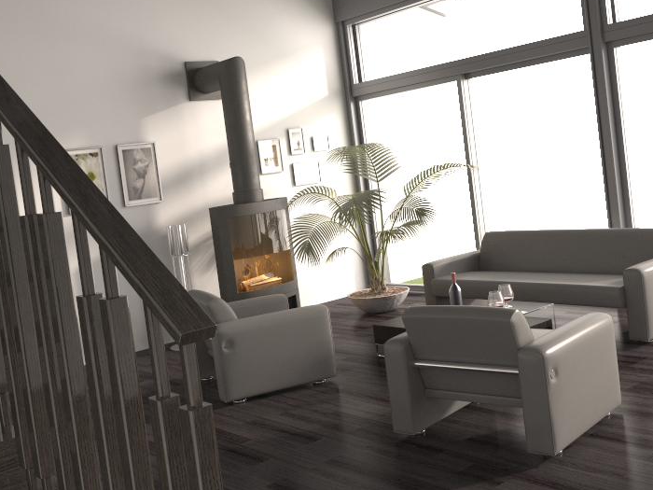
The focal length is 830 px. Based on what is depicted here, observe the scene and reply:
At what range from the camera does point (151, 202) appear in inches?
306

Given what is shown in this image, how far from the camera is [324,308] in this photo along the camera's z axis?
5.76 m

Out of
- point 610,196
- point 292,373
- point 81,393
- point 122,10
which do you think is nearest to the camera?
point 81,393

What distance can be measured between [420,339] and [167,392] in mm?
2950

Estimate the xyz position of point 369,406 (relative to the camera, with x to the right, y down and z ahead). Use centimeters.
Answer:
(27, 99, 514)

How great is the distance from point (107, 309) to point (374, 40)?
846 centimetres

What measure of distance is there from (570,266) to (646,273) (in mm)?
1099

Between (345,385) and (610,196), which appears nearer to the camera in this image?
(345,385)

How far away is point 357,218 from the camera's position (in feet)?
30.0

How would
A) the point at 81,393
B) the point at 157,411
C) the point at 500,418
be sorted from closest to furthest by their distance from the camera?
the point at 157,411, the point at 81,393, the point at 500,418

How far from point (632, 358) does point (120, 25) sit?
17.3 feet

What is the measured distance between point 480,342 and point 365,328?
342 centimetres

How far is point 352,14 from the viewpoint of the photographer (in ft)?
29.5

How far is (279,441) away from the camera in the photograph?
4.69 meters

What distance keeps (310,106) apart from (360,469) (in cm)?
555

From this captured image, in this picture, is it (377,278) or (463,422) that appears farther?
(377,278)

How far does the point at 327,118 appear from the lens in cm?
917

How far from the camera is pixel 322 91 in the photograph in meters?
9.12

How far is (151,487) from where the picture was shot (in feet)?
5.45

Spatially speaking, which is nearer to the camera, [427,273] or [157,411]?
[157,411]

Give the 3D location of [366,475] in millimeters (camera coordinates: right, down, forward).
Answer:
(191, 1109, 4041)

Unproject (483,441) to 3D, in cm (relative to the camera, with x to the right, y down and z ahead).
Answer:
(80, 101, 429)

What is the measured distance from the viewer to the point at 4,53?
6942 millimetres
